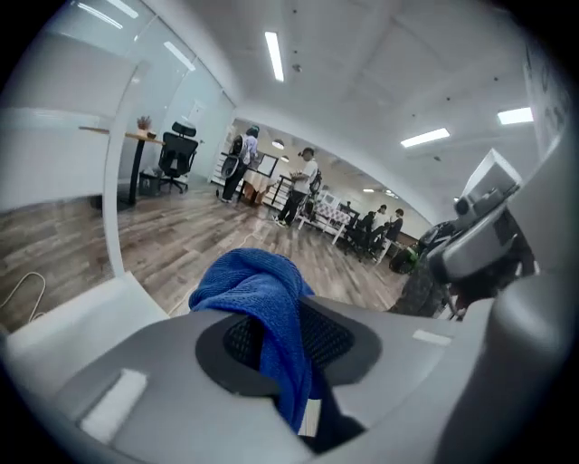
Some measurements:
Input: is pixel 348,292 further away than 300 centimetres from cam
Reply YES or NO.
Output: NO
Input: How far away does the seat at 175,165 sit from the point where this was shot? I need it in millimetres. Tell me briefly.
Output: The z-distance from the camera to the seat at 175,165 is 1643 millimetres.
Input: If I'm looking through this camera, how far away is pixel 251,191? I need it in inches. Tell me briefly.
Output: Looking through the camera, pixel 251,191 is about 132.5 inches away.
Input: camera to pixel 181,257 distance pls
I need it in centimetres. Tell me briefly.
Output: From the lens, pixel 181,257 is about 87.2 centimetres away.
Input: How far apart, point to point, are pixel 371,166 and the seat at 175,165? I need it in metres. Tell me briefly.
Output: The direct distance between pixel 371,166 and the seat at 175,165 works out to 4.362 metres.
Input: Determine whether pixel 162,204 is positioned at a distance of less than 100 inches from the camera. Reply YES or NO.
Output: YES
